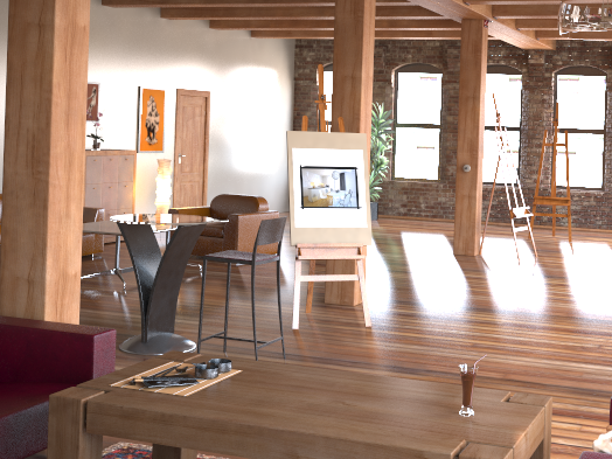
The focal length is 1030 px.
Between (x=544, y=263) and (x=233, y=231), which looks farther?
(x=544, y=263)

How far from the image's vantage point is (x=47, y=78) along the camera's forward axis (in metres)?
5.23

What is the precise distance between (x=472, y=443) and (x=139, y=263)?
4233 millimetres

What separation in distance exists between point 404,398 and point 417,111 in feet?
49.4

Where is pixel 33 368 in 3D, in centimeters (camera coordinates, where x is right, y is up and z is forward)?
(-129, -65, 510)

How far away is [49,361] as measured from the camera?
5.06 meters

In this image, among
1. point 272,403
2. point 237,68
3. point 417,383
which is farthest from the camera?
point 237,68

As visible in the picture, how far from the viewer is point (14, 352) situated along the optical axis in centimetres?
514

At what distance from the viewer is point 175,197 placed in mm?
15840

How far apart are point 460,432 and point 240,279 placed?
7.29m

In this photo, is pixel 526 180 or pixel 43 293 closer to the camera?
pixel 43 293

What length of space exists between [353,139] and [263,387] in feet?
15.3

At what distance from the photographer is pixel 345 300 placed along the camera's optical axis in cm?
945

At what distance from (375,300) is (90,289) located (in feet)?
8.83

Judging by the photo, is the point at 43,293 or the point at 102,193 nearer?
the point at 43,293

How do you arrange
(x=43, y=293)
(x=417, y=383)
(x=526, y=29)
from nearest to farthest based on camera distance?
(x=417, y=383), (x=43, y=293), (x=526, y=29)

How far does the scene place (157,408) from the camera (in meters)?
3.90

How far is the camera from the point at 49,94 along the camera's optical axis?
5232 mm

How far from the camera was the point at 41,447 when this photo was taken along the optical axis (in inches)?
183

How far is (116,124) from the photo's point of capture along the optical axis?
46.8 ft

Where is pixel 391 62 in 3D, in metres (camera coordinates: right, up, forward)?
(1.57, 3.05, 18.69)

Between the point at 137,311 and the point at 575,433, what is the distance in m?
4.39

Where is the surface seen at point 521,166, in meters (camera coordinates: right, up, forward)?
(3.79, 1.10, 17.98)
